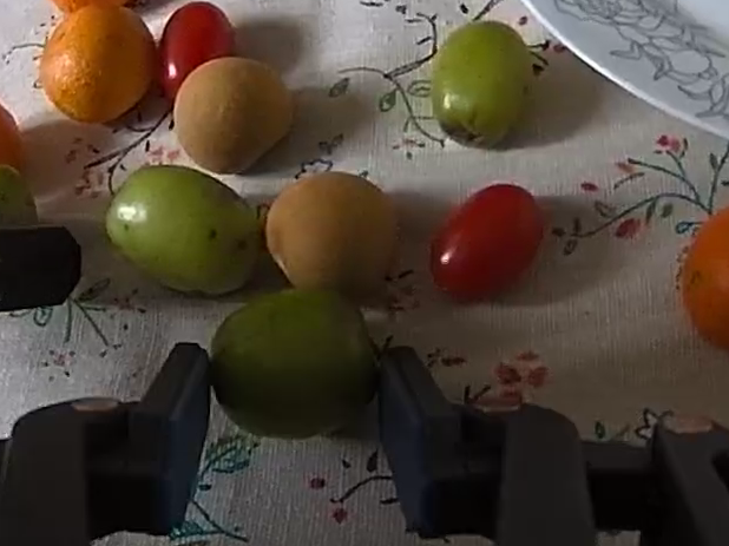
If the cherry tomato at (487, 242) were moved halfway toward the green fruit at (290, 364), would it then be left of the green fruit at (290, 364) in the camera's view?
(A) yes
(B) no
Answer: (B) no
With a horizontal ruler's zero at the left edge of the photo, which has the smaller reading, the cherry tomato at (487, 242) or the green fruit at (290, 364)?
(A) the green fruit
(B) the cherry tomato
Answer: (A) the green fruit
